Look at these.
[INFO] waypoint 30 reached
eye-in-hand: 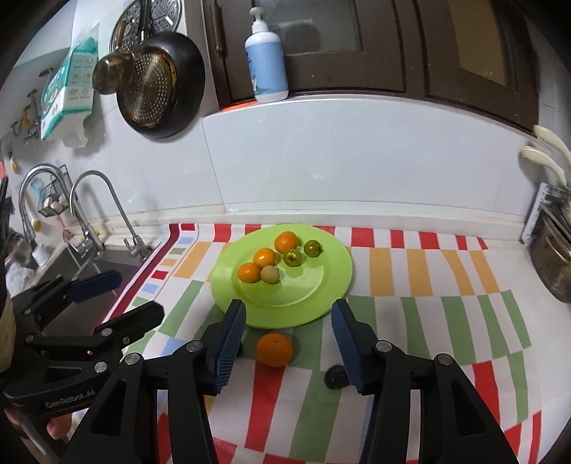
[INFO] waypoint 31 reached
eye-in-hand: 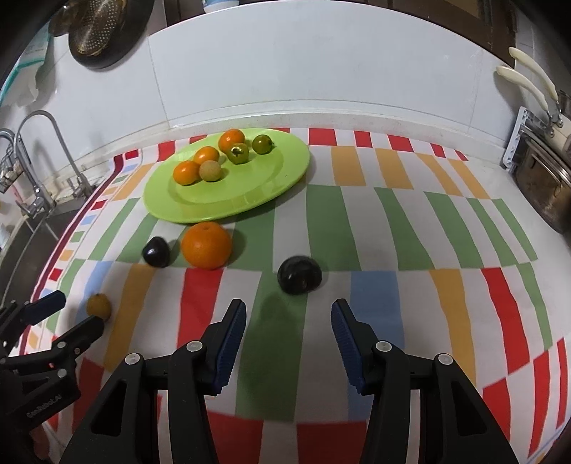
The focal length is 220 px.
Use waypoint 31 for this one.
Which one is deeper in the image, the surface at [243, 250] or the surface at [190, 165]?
surface at [190, 165]
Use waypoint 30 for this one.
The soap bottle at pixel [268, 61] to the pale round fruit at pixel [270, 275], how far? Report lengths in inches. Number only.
13.4
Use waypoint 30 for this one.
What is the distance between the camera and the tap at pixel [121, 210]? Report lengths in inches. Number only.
15.0
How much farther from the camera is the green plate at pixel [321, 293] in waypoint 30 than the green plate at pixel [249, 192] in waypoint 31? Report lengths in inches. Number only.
3.0
